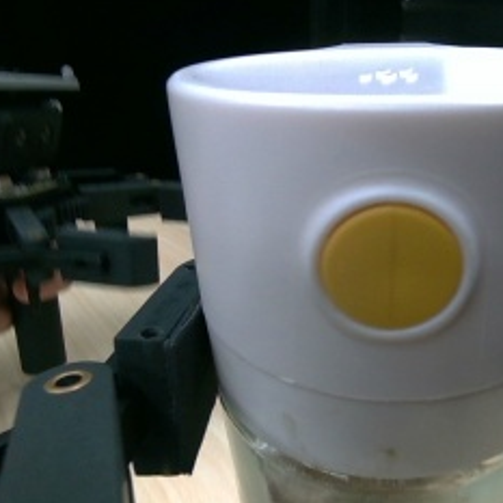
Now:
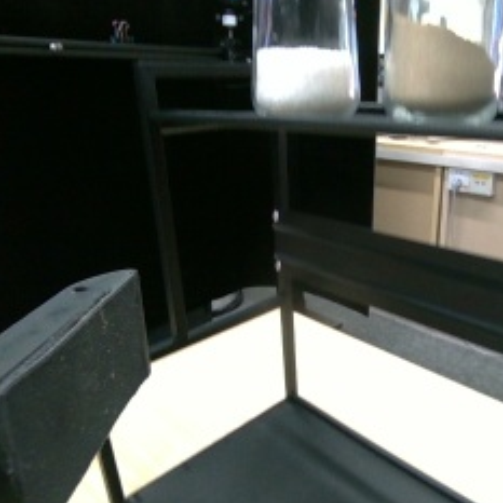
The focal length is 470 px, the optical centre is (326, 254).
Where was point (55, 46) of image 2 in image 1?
out of view
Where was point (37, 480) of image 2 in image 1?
on the gripper
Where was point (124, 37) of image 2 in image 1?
out of view
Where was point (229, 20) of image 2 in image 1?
out of view
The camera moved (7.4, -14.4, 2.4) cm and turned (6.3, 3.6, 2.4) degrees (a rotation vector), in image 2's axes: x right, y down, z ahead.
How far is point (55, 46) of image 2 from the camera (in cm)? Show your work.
Match in image 1: out of view, so can't triangulate
Estimated depth: about 111.9 cm
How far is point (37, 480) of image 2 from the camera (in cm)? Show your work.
Match in image 1: it moves with the camera, so can't triangulate
Estimated depth: about 6.4 cm
